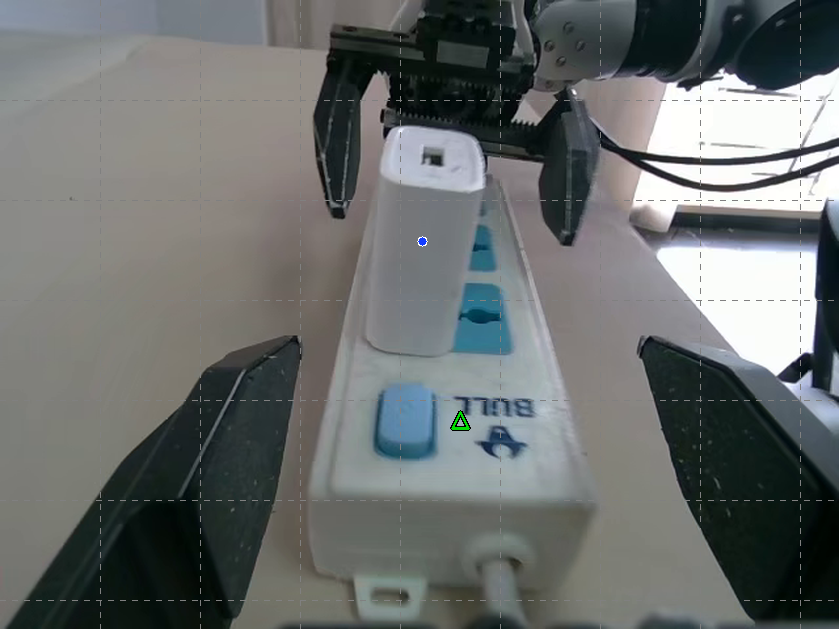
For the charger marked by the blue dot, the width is 2.2 centimetres.
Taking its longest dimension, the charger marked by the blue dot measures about 5.7 centimetres.
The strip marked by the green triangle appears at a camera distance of 11.5 centimetres.
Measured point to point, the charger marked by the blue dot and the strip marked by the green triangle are 4.0 centimetres apart.
